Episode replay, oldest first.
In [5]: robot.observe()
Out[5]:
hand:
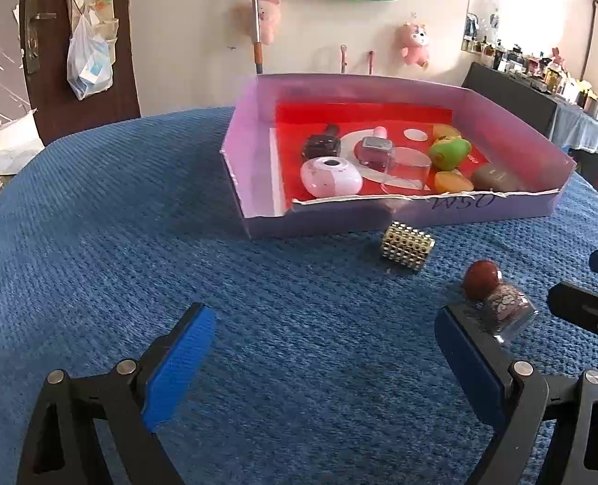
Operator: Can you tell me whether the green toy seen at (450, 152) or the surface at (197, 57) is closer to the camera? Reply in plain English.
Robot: The green toy seen at (450, 152), by the look of it.
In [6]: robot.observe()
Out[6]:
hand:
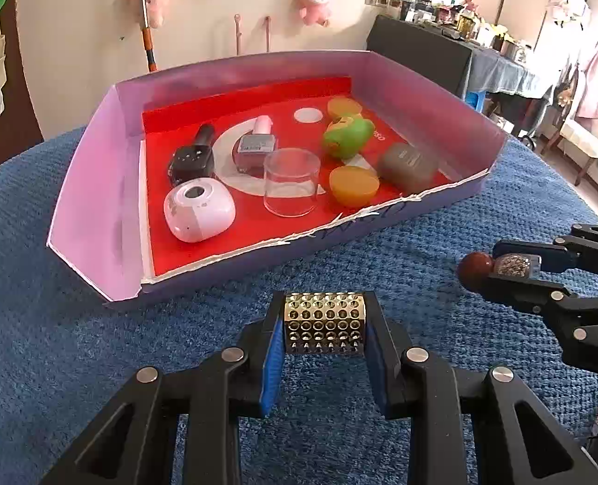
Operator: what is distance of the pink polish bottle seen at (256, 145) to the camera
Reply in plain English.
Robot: Approximately 22.0 cm.
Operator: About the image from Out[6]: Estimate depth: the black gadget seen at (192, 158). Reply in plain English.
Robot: 20.7 cm.
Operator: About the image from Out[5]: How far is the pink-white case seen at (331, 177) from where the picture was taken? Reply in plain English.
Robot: The depth is 20.6 cm.
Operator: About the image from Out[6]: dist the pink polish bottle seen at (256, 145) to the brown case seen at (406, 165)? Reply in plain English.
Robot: About 12.3 cm apart.
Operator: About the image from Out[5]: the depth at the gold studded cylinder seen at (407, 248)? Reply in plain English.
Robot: The camera is 16.6 cm from the gold studded cylinder seen at (407, 248).
